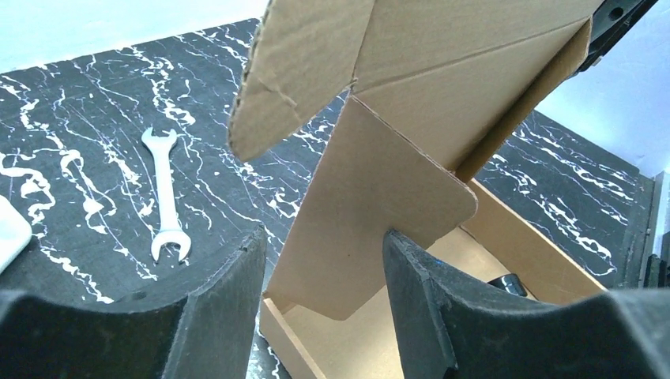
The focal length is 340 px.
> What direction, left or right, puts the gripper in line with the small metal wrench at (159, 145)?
left
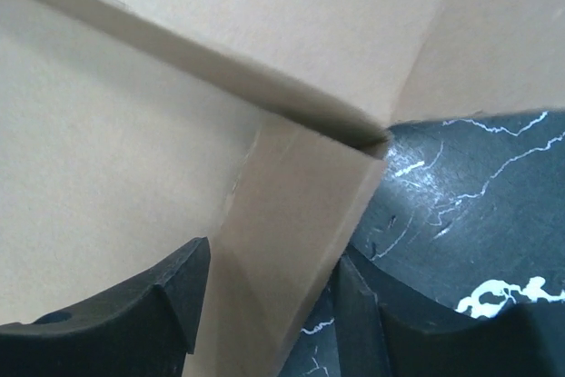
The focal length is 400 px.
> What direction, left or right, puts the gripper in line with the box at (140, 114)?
left
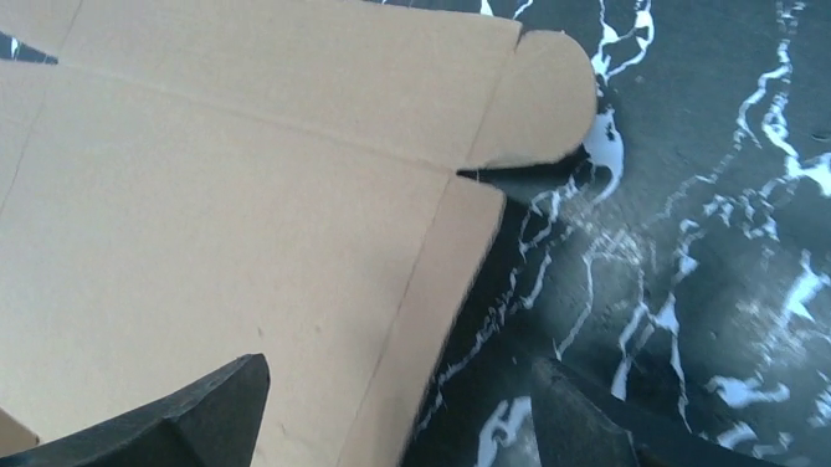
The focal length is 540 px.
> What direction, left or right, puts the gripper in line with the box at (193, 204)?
left
